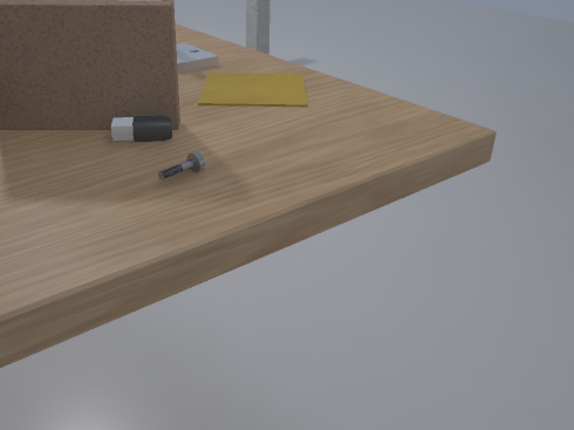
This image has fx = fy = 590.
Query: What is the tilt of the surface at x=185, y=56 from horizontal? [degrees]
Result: about 3 deg
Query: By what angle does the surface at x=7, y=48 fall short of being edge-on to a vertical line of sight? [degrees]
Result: about 0 deg
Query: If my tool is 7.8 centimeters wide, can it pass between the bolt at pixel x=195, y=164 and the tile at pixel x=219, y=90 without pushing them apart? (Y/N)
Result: Y
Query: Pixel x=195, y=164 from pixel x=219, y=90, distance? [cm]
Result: about 18.3 centimeters
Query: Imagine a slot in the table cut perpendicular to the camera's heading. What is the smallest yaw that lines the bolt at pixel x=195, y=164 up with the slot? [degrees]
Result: about 50 deg
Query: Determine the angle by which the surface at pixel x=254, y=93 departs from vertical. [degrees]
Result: about 90 deg
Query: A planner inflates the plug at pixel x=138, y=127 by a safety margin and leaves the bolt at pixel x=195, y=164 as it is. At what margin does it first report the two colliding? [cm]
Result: about 4.9 centimeters
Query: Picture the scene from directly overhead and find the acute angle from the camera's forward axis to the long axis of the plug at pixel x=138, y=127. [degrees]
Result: about 80 deg
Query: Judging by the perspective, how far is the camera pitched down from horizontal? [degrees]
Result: about 30 deg
